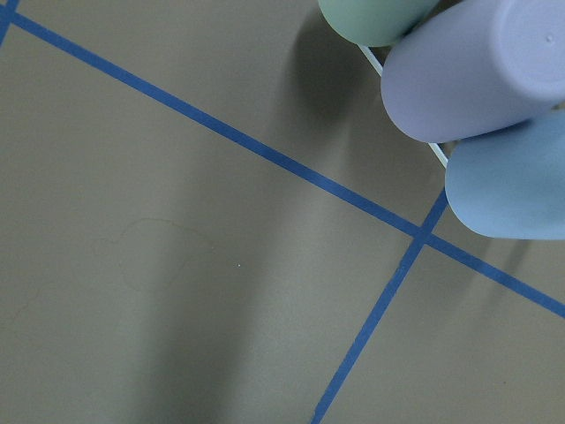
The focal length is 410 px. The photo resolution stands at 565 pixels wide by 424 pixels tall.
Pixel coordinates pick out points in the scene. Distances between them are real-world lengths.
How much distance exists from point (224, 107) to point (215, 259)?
13.0cm

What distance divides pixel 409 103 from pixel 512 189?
0.08 meters

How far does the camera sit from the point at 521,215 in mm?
218

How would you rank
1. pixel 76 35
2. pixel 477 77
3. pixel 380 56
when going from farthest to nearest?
1. pixel 76 35
2. pixel 380 56
3. pixel 477 77

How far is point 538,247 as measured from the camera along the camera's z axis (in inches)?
13.21

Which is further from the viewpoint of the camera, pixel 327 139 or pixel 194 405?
pixel 194 405

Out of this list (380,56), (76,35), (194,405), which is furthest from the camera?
(194,405)

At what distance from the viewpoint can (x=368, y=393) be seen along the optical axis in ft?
1.17

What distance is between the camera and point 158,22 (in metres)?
0.34

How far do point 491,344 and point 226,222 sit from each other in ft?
0.81

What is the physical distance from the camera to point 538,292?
0.34 m

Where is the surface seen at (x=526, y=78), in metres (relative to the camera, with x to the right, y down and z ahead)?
(0.105, -0.057, 0.175)

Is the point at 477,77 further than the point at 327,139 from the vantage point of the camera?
No

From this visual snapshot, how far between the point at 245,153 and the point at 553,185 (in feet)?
0.73

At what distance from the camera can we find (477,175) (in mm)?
243

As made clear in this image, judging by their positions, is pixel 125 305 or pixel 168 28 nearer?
pixel 168 28

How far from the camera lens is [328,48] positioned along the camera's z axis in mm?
332

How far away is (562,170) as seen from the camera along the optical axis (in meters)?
0.19

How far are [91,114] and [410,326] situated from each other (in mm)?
329

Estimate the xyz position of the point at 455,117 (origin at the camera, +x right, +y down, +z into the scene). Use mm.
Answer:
(95, -52, 225)

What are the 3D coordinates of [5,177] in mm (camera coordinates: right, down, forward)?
(-246, -29, 360)

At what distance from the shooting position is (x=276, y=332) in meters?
0.36

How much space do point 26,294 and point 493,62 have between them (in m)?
0.40
